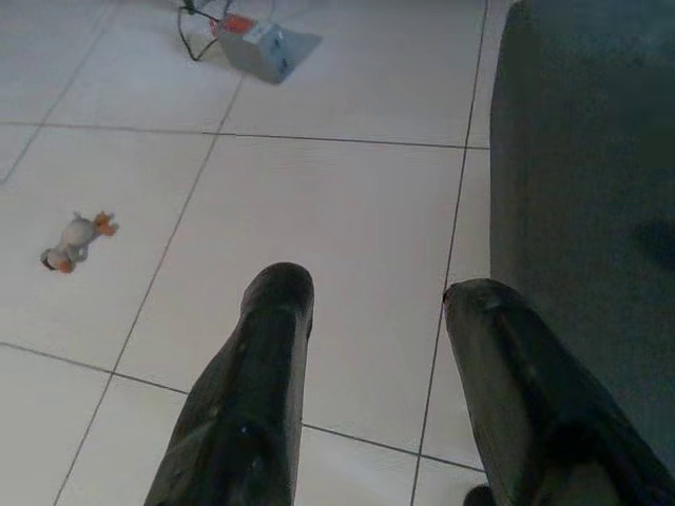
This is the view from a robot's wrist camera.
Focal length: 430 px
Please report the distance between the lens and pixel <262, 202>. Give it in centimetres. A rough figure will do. 89cm
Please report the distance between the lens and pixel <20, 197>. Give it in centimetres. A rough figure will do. 102cm
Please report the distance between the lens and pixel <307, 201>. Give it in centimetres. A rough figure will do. 87cm
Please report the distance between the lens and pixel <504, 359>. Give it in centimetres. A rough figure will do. 7cm
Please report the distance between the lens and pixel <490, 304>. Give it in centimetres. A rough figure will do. 8cm
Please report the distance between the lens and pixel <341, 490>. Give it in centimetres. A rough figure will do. 64cm
